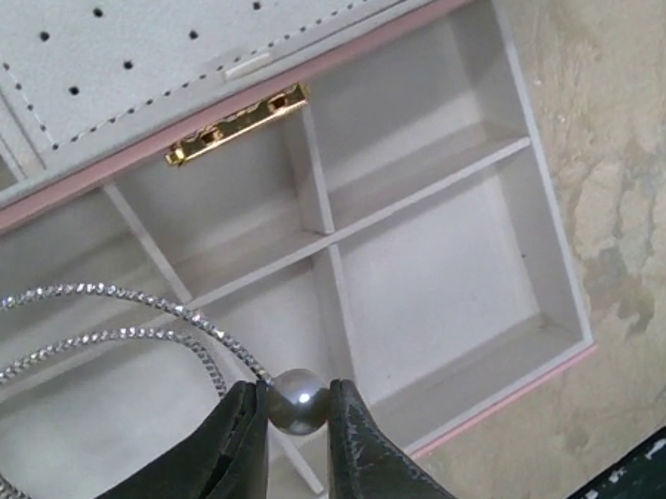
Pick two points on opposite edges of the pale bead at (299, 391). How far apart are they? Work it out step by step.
True span ≈ 1.5 cm
Edge pixels: (299, 369), (299, 434)
Span in the image = 434 - 369 = 65 px
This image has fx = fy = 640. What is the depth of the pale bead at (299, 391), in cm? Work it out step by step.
Distance = focal length · true span / span in the image = 640 · 1.5 / 65 = 14.8 cm
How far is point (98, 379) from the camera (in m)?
0.20
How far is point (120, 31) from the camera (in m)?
0.13
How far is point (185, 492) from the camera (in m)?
0.08
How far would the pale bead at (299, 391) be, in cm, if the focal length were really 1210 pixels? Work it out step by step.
Distance = focal length · true span / span in the image = 1210 · 1.5 / 65 = 27.9 cm
